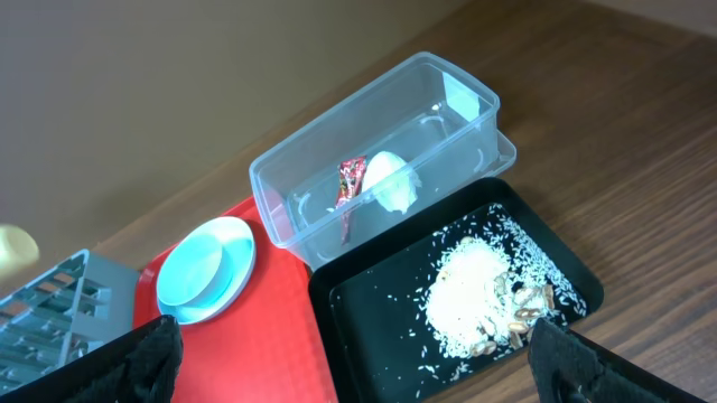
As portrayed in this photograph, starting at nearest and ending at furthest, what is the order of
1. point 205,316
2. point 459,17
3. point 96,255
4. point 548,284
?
point 548,284, point 205,316, point 96,255, point 459,17

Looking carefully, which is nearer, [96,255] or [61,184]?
[96,255]

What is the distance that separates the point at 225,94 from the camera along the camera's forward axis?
0.688 metres

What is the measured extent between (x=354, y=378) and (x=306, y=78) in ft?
1.830

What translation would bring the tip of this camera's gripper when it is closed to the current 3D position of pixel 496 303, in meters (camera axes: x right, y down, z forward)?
(0.149, 0.074, 0.286)

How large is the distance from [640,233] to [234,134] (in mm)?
679

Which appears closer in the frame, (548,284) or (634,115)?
(548,284)

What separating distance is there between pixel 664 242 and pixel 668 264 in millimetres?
24

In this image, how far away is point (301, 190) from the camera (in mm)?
596

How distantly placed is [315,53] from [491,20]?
13.38 inches

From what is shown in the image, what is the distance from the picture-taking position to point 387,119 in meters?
0.572

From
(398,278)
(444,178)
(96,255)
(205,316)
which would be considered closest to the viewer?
(398,278)

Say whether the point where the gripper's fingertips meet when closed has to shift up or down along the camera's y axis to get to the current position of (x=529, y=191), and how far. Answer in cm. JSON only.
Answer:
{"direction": "up", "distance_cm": 4.5}

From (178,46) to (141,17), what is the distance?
64 millimetres

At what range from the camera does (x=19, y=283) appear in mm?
782

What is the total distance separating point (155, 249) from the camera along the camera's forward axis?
2.239ft

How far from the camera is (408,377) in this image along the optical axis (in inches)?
14.73

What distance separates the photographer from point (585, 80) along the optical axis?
1.687 ft

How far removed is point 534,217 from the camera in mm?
394

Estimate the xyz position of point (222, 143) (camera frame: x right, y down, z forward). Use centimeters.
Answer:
(-27.3, -11.6, 74.7)

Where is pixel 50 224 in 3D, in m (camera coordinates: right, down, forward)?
(-0.612, 0.049, 0.724)

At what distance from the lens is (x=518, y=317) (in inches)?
14.35

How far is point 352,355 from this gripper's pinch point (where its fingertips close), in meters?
0.347

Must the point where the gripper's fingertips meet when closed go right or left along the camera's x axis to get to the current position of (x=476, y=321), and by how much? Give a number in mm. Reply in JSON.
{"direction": "right", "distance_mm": 127}

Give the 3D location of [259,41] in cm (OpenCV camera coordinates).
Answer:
(-17.2, -28.4, 65.1)

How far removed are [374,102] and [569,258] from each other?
33.1 cm

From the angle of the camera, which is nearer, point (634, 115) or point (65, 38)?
point (634, 115)
